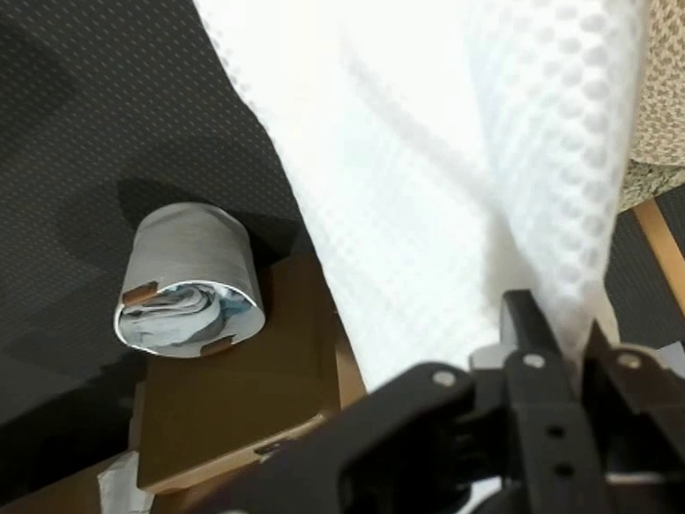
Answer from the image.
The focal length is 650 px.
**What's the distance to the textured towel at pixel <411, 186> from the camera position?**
Close to 189 millimeters.

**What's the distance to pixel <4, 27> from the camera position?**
Close to 1551 millimeters.

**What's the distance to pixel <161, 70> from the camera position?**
Close to 1640 millimeters.

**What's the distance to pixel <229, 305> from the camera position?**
Close to 1972 millimeters.

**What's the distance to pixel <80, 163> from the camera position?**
Close to 1864 millimeters.

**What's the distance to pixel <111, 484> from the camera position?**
Close to 2590 millimeters.

